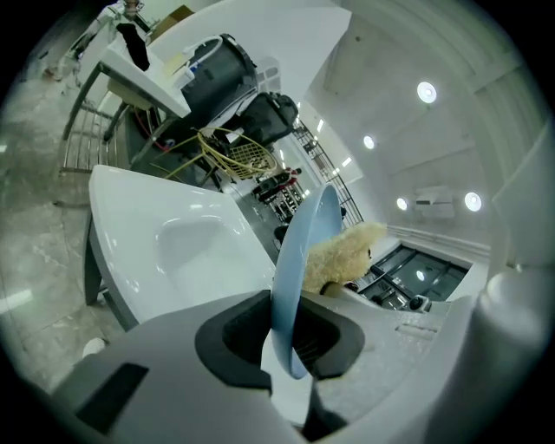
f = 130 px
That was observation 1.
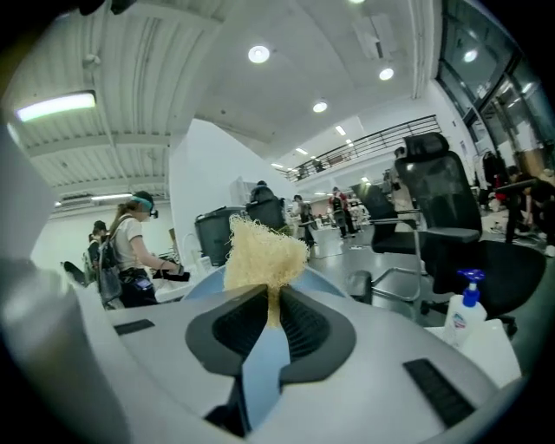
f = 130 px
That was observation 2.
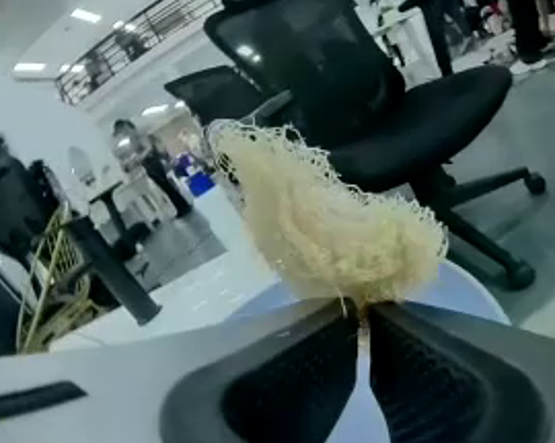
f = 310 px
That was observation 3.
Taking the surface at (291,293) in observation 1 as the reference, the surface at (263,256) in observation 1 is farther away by 36 centimetres.
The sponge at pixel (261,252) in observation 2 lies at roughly 10 centimetres from the camera.
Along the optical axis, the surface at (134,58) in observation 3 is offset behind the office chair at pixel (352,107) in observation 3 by 418 centimetres.
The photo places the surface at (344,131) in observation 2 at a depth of 430 centimetres.
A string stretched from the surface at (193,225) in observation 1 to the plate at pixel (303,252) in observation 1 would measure 25 centimetres.
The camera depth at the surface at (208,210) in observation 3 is 38 centimetres.
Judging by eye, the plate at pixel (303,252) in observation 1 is 8 centimetres from the camera.
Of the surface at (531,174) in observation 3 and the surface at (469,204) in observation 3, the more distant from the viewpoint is the surface at (469,204) in observation 3.
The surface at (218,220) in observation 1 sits 33 centimetres from the camera.
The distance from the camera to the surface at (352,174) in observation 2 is 438 centimetres.
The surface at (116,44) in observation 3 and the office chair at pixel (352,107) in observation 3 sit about 586 centimetres from each other.
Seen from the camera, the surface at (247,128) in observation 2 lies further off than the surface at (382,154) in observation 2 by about 171 centimetres.
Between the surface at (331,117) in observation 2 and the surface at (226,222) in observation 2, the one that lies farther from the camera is the surface at (331,117) in observation 2.
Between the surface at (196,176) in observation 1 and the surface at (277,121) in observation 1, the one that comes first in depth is the surface at (277,121) in observation 1.
